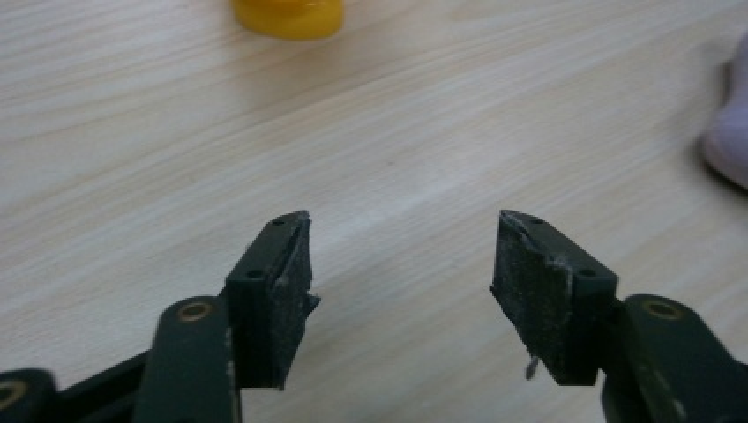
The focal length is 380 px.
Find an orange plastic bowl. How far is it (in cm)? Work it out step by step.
Location: (286, 16)
Endpoints: (237, 20), (343, 20)
Apparent size = 343 - 237 = 106 px
True size ~ 4.7 cm
Depth = focal length * true size / apparent size = 380 * 4.7 / 106 = 16.8 cm
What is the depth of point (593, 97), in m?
0.175
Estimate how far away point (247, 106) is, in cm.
15.4
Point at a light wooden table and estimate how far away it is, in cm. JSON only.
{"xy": [179, 133], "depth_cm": 14.7}
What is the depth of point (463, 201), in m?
0.147
